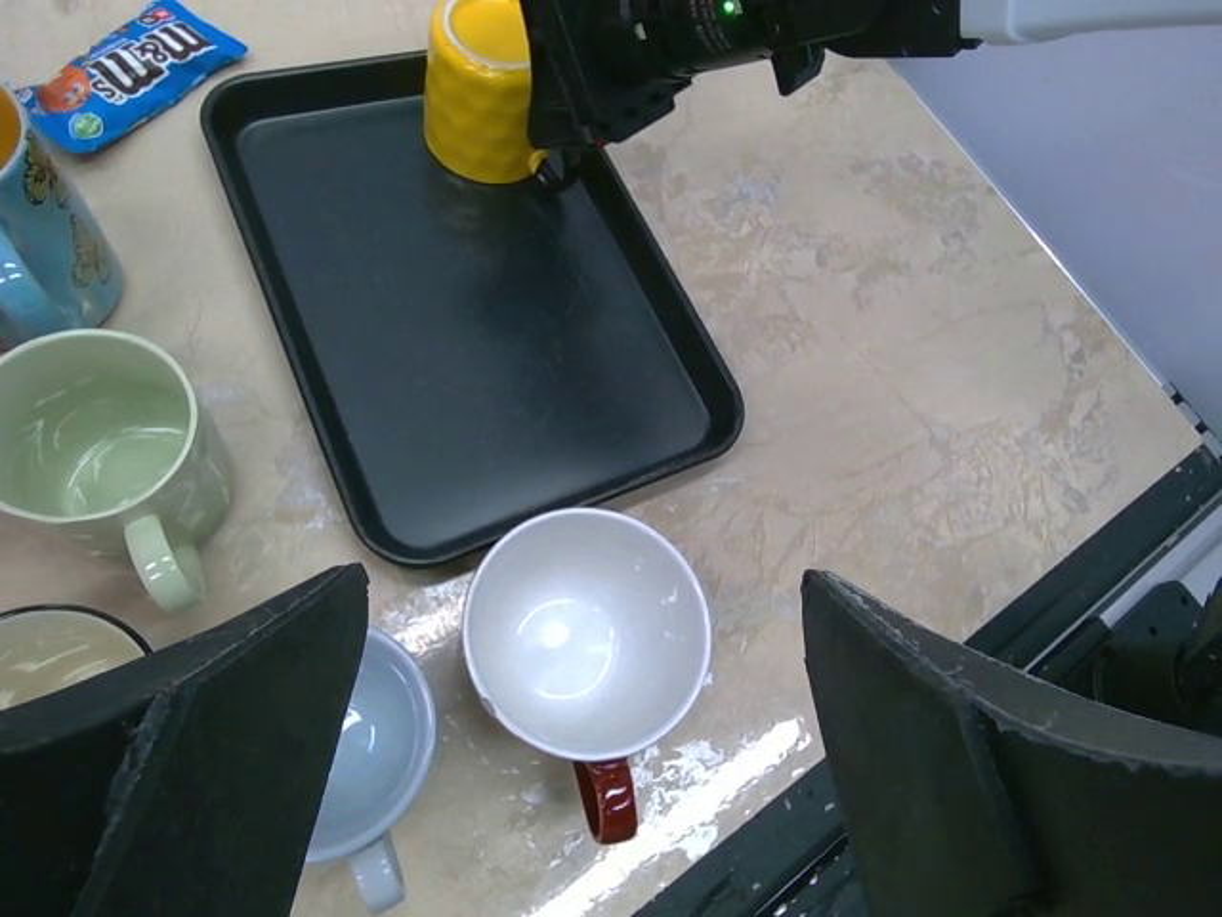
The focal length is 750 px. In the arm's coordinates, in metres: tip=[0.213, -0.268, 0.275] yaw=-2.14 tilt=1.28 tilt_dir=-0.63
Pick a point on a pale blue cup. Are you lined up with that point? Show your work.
Pale blue cup: pixel (382, 736)
Spot straight below the gripper: (501, 711)
Offset right in the picture ≈ -0.052 m
Offset up in the picture ≈ -0.010 m
Picture right, in the arm's axes = (cos(yaw), sin(yaw)) = (cos(-2.14), sin(-2.14)) = (-0.539, -0.842)
Picture up, in the arm's axes = (-sin(yaw), cos(yaw)) = (0.842, -0.539)
Move = offset right × picture right + offset up × picture up = -0.052 × (-0.539, -0.842) + (-0.010) × (0.842, -0.539) = (0.020, 0.049) m
Target = tip + move = (0.213, -0.268) + (0.020, 0.049) = (0.233, -0.219) m
Distance to move = √(0.020² + 0.049²) = 0.053 m
Lined up (within 0.02 m)? 0.053 ≥ 0.02, so no
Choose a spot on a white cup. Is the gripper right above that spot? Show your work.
White cup: pixel (583, 631)
Spot straight below the gripper: (501, 711)
Offset right in the picture ≈ 0.044 m
Offset up in the picture ≈ 0.048 m
Picture right, in the arm's axes = (cos(yaw), sin(yaw)) = (cos(-2.14), sin(-2.14)) = (-0.539, -0.842)
Picture up, in the arm's axes = (-sin(yaw), cos(yaw)) = (0.842, -0.539)
Move = offset right × picture right + offset up × picture up = 0.044 × (-0.539, -0.842) + 0.048 × (0.842, -0.539) = (0.017, -0.063) m
Target = tip + move = (0.213, -0.268) + (0.017, -0.063) = (0.230, -0.331) m
Distance to move = √(0.017² + (-0.063)²) = 0.065 m
Lined up (within 0.02 m)? 0.065 ≥ 0.02, so no
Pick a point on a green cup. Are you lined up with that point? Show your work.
Green cup: pixel (86, 430)
Spot straight below the gripper: (501, 711)
Offset right in the picture ≈ -0.208 m
Offset up in the picture ≈ 0.125 m
Picture right, in the arm's axes = (cos(yaw), sin(yaw)) = (cos(-2.14), sin(-2.14)) = (-0.539, -0.842)
Picture up, in the arm's axes = (-sin(yaw), cos(yaw)) = (0.842, -0.539)
Move = offset right × picture right + offset up × picture up = -0.208 × (-0.539, -0.842) + 0.125 × (0.842, -0.539) = (0.217, 0.108) m
Target = tip + move = (0.213, -0.268) + (0.217, 0.108) = (0.430, -0.160) m
Distance to move = √(0.217² + 0.108²) = 0.242 m
Lined up (within 0.02 m)? 0.242 ≥ 0.02, so no
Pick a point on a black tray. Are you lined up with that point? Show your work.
Black tray: pixel (478, 344)
Spot straight below the gripper: (501, 711)
Offset right in the picture ≈ -0.026 m
Offset up in the picture ≈ 0.220 m
Picture right, in the arm's axes = (cos(yaw), sin(yaw)) = (cos(-2.14), sin(-2.14)) = (-0.539, -0.842)
Picture up, in the arm's axes = (-sin(yaw), cos(yaw)) = (0.842, -0.539)
Move = offset right × picture right + offset up × picture up = -0.026 × (-0.539, -0.842) + 0.220 × (0.842, -0.539) = (0.199, -0.097) m
Target = tip + move = (0.213, -0.268) + (0.199, -0.097) = (0.412, -0.365) m
Distance to move = √(0.199² + (-0.097)²) = 0.221 m
Lined up (within 0.02 m)? 0.221 ≥ 0.02, so no
